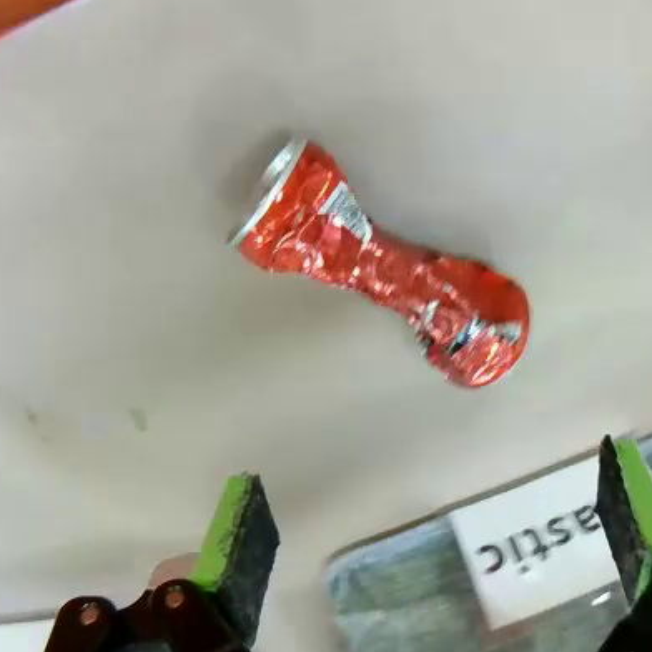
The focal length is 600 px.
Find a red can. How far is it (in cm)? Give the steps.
Pixel: (380, 261)
Edges: (266, 193), (525, 347)
Apparent span = sqrt((525 - 266)**2 + (347 - 193)**2) = 301 px
True span ~ 11.5 cm
Depth = focal length * true span / apparent span = 600 * 11.5 / 301 = 22.9 cm
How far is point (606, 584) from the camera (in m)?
0.26
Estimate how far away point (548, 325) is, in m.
0.29
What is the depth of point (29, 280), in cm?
23.9
